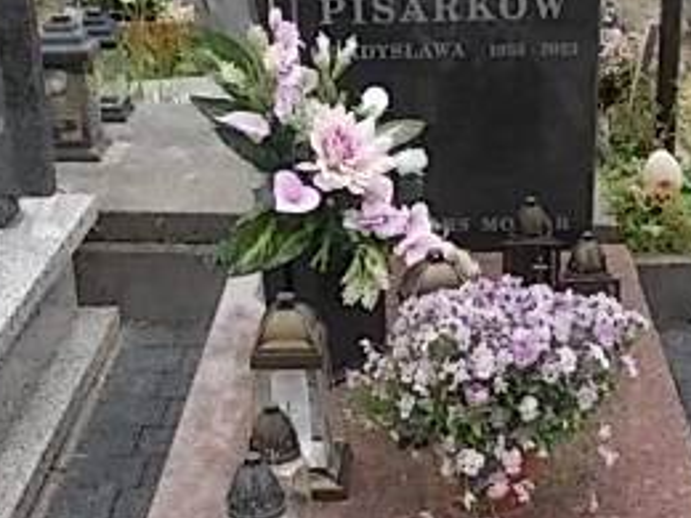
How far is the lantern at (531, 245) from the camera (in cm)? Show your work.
Opposite edges: (531, 196), (531, 283)
Physical size ~ 16.8 cm
Size in the image = 283 - 196 = 87 px
Focal length ~ 1370 px
Distance from the camera = focal length * physical size / size in the image = 1370 * 16.8 / 87 = 264.6 cm
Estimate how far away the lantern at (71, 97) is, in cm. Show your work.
Opposite edges: (66, 14), (77, 161)
Physical size ~ 41.0 cm
Size in the image = sqrt((77 - 66)**2 + (161 - 14)**2) = 147 px
Distance from the camera = focal length * physical size / size in the image = 1370 * 41.0 / 147 = 382.1 cm
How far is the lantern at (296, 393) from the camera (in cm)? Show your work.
Opposite edges: (279, 293), (319, 499)
Physical size ~ 33.8 cm
Size in the image = sqrt((319 - 279)**2 + (499 - 293)**2) = 210 px
Distance from the camera = focal length * physical size / size in the image = 1370 * 33.8 / 210 = 220.5 cm
